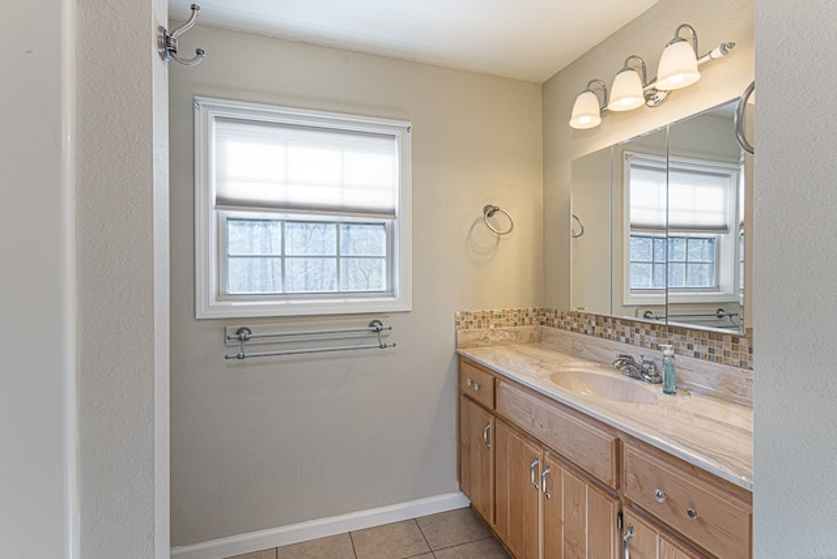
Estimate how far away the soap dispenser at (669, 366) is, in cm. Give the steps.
Endpoints: (667, 344), (669, 394)
Actual size ~ 19.6 cm
Apparent size = sqrt((669 - 667)**2 + (394 - 344)**2) = 50 px
Focal length ~ 390 px
Distance = focal length * actual size / apparent size = 390 * 19.6 / 50 = 152.9 cm
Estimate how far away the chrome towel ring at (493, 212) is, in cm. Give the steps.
Endpoints: (498, 205), (498, 236)
Actual size ~ 18.1 cm
Apparent size = 236 - 205 = 31 px
Distance = focal length * actual size / apparent size = 390 * 18.1 / 31 = 227.7 cm
